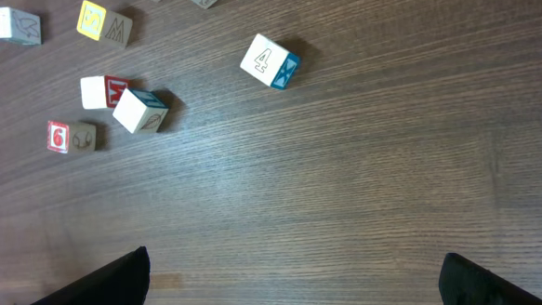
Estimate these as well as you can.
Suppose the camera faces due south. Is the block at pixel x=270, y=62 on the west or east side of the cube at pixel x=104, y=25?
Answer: west
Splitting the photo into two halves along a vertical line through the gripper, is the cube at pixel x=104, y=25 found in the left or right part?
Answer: left
